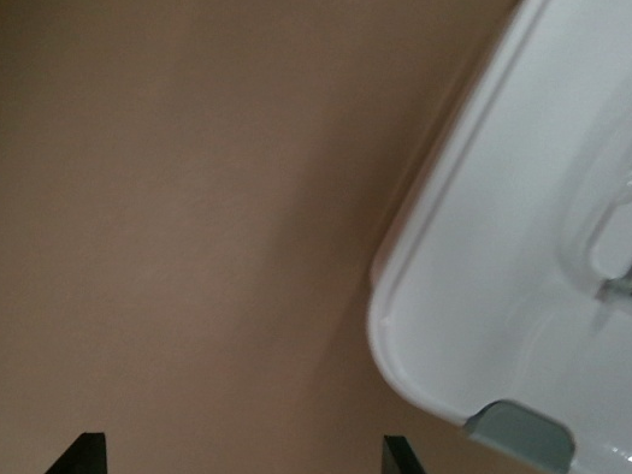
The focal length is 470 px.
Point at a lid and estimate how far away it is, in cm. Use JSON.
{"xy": [513, 253], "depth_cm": 25.8}
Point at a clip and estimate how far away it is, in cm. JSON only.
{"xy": [521, 433], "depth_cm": 27.3}
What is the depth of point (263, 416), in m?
0.389
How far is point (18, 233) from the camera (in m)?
0.364
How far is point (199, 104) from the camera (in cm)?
35.1
